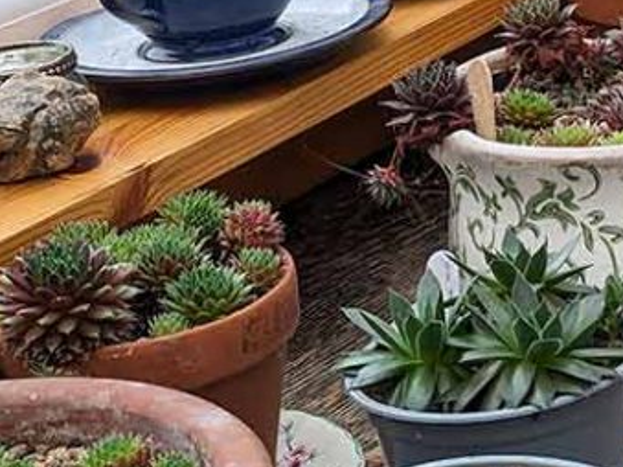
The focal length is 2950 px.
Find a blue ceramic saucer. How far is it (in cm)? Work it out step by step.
Position in the image: (261, 59)
Endpoints: (78, 67), (383, 17)
Apparent span = sqrt((383 - 78)^2 + (67 - 17)^2) = 309 px
Actual span: about 15.8 cm
Distance = focal length * actual span / apparent span = 2950 * 15.8 / 309 = 150.8 cm
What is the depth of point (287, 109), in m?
1.48
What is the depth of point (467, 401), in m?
1.22
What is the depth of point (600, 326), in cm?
124.0
